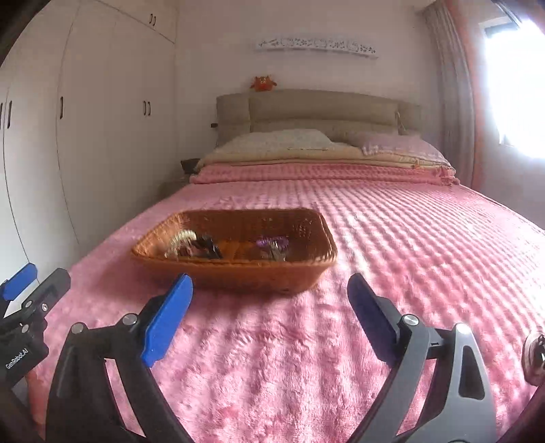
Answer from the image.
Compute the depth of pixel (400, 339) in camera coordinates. 6.0 cm.
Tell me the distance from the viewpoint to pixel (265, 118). 159.0 cm.
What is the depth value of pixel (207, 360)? 17.2 cm.
